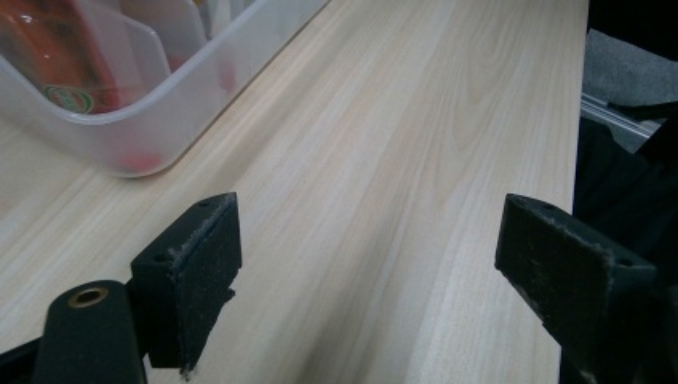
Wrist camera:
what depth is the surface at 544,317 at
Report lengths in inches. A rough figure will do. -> 3 in
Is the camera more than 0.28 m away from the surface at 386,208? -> no
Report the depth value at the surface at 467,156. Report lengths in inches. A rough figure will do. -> 8 in
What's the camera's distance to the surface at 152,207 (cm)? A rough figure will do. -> 16 cm
